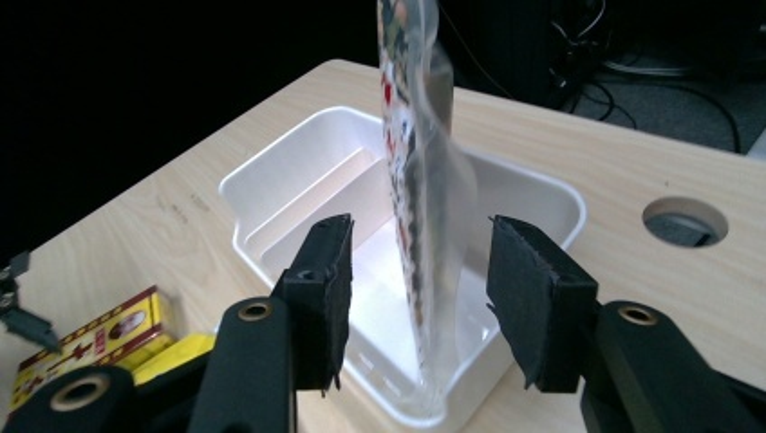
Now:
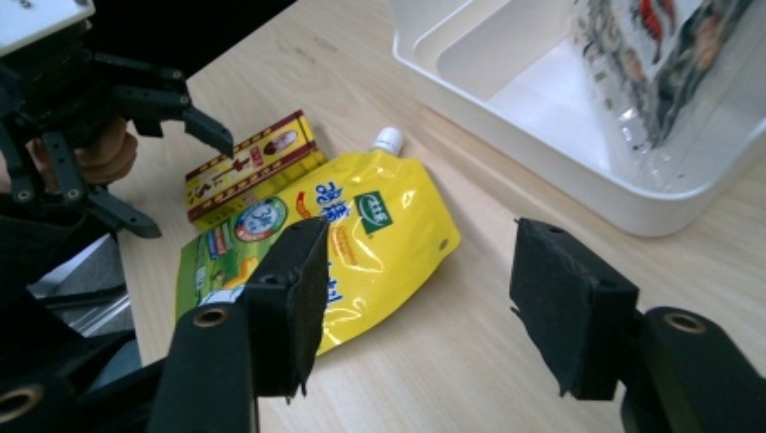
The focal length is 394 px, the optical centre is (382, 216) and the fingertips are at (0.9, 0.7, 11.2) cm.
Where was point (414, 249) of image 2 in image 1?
out of view
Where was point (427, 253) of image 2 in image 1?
out of view
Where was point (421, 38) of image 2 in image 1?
[251, 235]
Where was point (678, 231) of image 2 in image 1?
[463, 428]
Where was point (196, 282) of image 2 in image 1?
out of view
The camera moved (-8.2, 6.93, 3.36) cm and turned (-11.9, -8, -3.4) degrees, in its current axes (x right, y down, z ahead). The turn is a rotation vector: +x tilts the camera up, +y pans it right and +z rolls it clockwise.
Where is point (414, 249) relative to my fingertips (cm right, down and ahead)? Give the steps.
In image 1: out of view, so can't triangulate
Depth by eye ≈ 23.1 cm
Right of the camera = (x - centre x) × depth / focal length = (414 - 382) × 23.1 / 394 = 1.9 cm
Down from the camera = (y - centre y) × depth / focal length = (249 - 216) × 23.1 / 394 = 1.9 cm
From the fingertips = (right, down, depth) - fingertips = (1.9, 1.9, 23.1) - (0.9, 0.7, 11.2) = (1.0, 1.2, 11.9) cm
Would the fingertips close on that exact spot? no
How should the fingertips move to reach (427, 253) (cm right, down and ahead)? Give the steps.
In image 1: out of view, so can't triangulate
Depth by eye ≈ 21.7 cm
Right of the camera = (x - centre x) × depth / focal length = (427 - 382) × 21.7 / 394 = 2.5 cm
Down from the camera = (y - centre y) × depth / focal length = (253 - 216) × 21.7 / 394 = 2.0 cm
From the fingertips = (right, down, depth) - fingertips = (2.5, 2.0, 21.7) - (0.9, 0.7, 11.2) = (1.6, 1.3, 10.5) cm
Would the fingertips close on that exact spot? no
